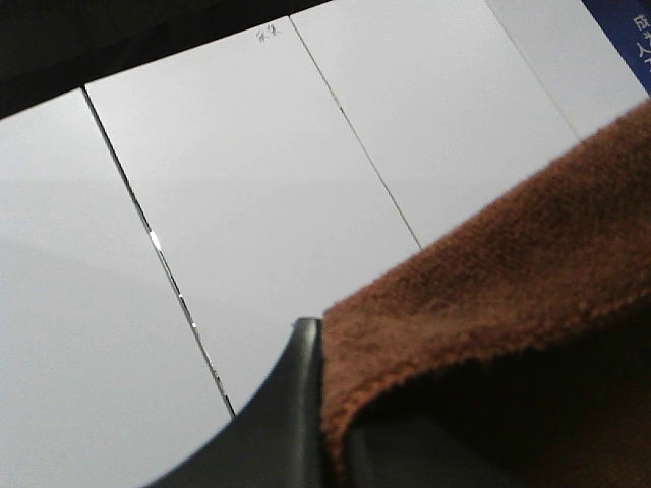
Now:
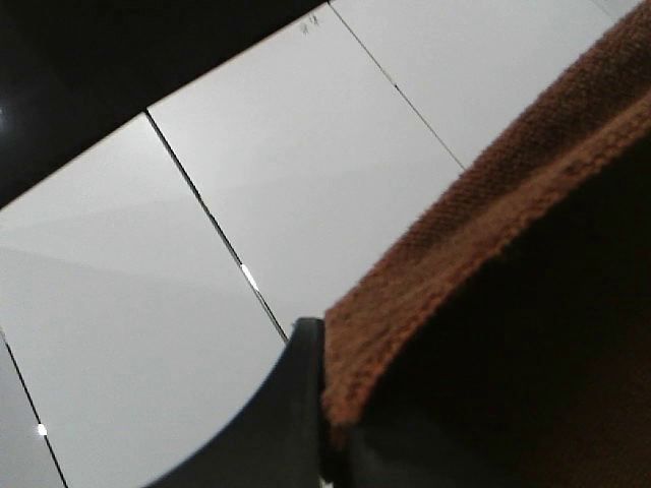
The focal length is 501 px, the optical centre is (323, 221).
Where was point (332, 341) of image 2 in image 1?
on the gripper
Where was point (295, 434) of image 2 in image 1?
on the gripper
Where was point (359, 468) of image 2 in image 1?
on the gripper
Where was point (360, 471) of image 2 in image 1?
on the gripper
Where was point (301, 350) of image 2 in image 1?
on the gripper
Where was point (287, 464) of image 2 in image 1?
on the gripper
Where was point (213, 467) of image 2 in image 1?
on the gripper
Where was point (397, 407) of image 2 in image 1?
on the gripper
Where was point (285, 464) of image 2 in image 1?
on the gripper
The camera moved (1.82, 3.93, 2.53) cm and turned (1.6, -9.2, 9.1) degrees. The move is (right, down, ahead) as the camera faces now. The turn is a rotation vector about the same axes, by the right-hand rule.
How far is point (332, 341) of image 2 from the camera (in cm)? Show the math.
Same point in image 1: it moves with the camera, so can't triangulate
Depth by eye ≈ 10.2 cm
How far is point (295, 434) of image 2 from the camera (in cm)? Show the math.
Same point in image 1: it moves with the camera, so can't triangulate
Depth by eye ≈ 7.1 cm
